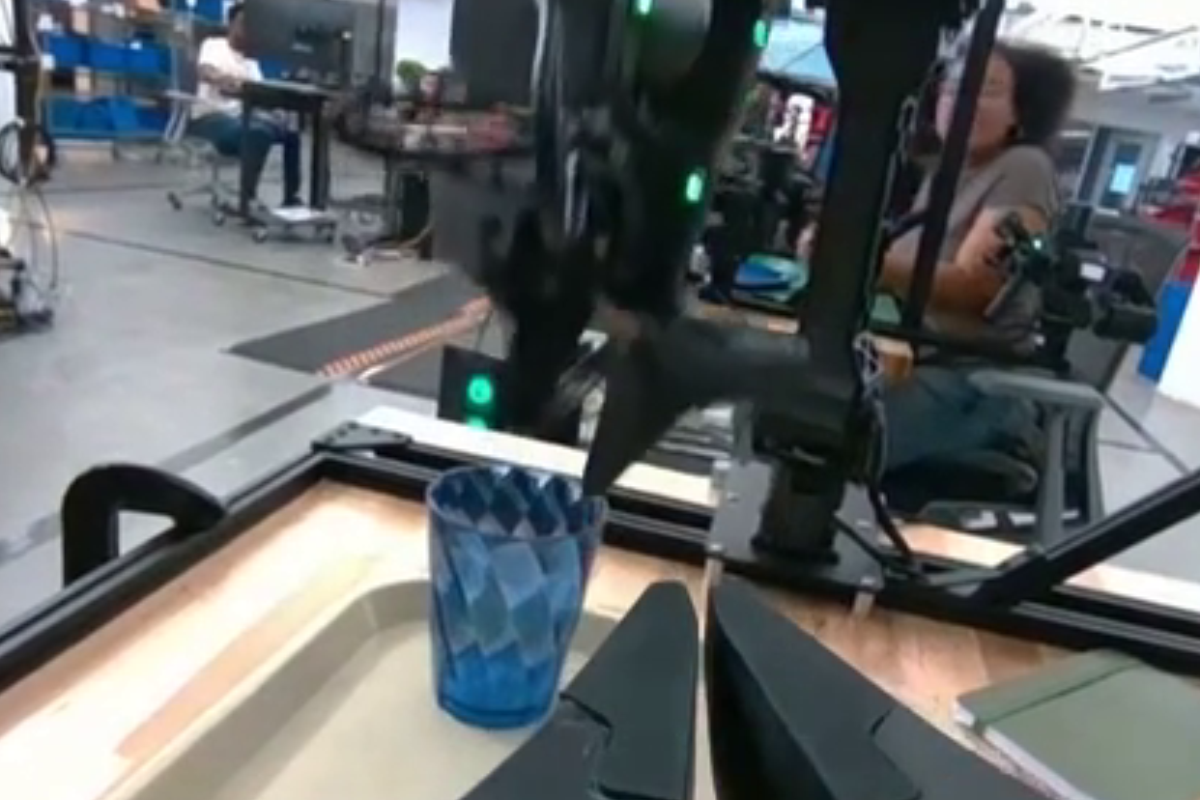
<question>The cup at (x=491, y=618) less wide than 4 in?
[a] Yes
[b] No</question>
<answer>a</answer>
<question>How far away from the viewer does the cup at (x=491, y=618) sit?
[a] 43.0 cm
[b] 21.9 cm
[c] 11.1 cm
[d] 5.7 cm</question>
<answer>a</answer>
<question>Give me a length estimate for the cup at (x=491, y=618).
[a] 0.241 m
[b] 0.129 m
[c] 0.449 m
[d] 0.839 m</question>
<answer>b</answer>
